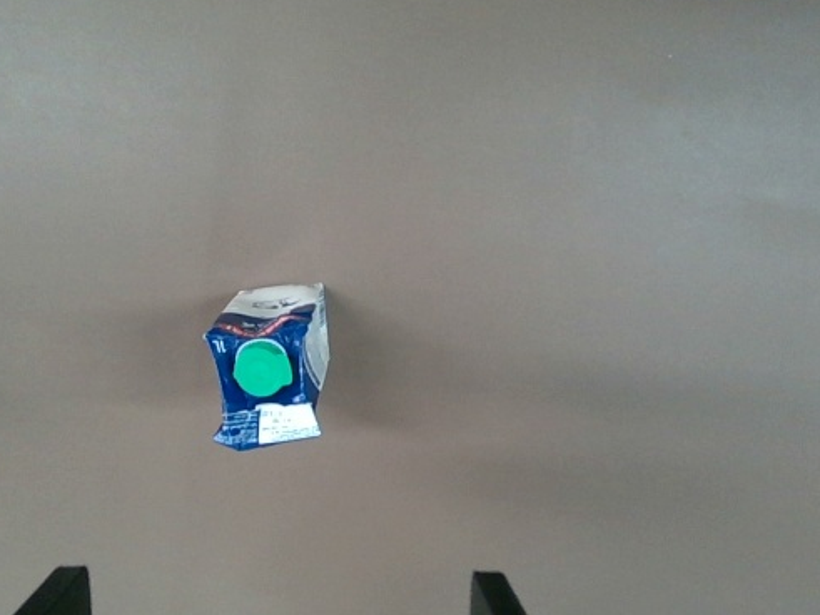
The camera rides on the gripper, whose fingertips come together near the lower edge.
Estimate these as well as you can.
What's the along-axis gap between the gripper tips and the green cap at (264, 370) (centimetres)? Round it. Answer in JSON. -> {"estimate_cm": 22}
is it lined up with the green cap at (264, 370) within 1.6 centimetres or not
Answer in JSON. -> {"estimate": false}
